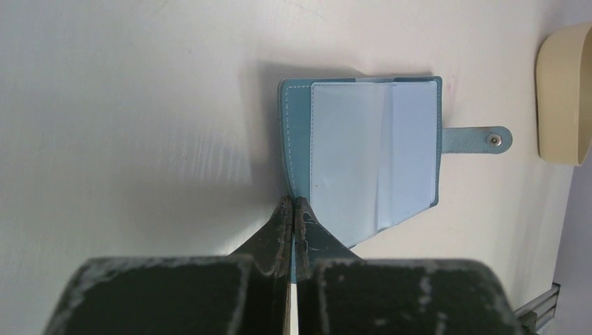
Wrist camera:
Seen from the camera, the spot at (12, 158) lies at a depth of 0.090m.
The estimated depth of the spot at (470, 77) from the camera is 0.273m.
The spot at (572, 262) is at a depth of 0.645m.
Relative to the camera, the spot at (28, 266) sits at a depth of 0.095m.
Of the spot at (528, 140) and the spot at (277, 153), the more distant from the viewpoint is the spot at (528, 140).
The camera is separated from the spot at (53, 65) by 0.093m.
